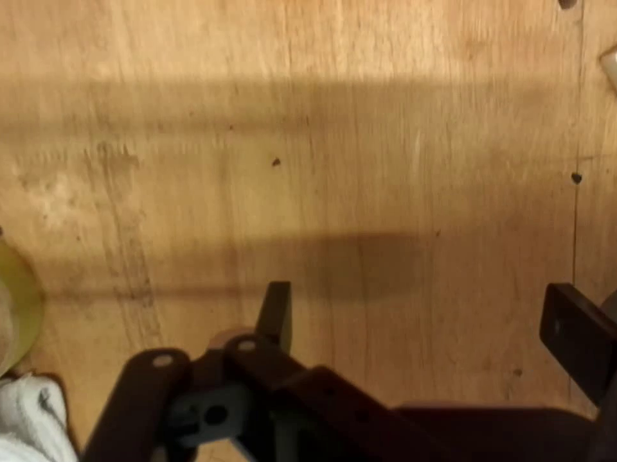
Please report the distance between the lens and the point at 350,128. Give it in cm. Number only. 23.9
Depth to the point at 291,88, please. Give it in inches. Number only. 9.2
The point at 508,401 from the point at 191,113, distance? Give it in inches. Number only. 9.5
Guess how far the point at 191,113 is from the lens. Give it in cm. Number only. 23.4
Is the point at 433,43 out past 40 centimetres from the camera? nope
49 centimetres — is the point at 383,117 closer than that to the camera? yep
